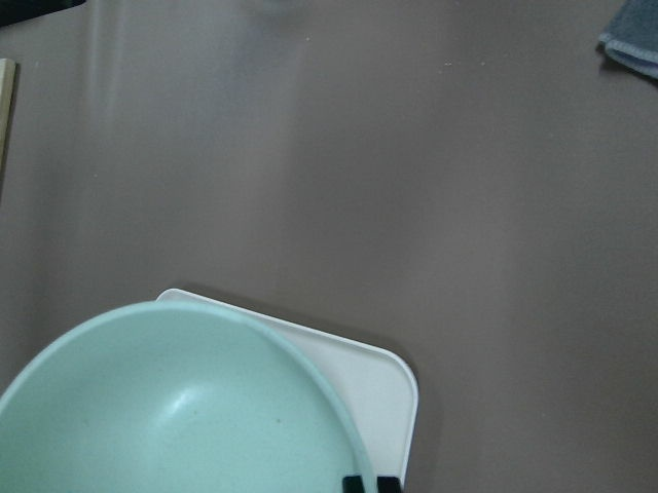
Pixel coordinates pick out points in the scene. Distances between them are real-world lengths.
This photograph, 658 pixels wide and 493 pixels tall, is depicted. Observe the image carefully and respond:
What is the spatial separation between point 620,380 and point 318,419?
0.715 feet

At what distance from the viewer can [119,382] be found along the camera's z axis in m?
0.204

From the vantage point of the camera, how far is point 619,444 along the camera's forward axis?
299mm

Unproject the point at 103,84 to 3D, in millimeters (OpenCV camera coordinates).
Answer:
(-295, -209, 617)

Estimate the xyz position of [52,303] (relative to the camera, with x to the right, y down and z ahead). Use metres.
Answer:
(-0.371, 0.078, 0.635)

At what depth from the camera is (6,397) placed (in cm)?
18.6

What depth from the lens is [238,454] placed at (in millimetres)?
203

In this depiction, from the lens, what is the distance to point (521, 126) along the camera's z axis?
1.131ft

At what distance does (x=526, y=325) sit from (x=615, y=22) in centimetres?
21.1

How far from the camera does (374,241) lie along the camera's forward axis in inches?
15.67

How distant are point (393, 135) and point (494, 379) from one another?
207 millimetres

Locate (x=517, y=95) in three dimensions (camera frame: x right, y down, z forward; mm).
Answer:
(137, -110, 348)

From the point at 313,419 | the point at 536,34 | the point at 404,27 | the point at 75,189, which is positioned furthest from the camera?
the point at 75,189

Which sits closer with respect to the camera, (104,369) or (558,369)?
(104,369)

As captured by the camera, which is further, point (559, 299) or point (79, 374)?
point (559, 299)

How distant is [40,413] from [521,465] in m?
0.295

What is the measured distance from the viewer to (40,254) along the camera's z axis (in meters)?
0.661

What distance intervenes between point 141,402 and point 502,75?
0.323 m

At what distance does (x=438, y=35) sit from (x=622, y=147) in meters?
0.165

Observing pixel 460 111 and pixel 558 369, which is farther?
pixel 460 111

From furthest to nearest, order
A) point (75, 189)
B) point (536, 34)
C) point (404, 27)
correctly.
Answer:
point (75, 189), point (404, 27), point (536, 34)

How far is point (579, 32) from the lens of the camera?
1.084 feet

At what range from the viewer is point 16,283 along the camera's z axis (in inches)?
26.99
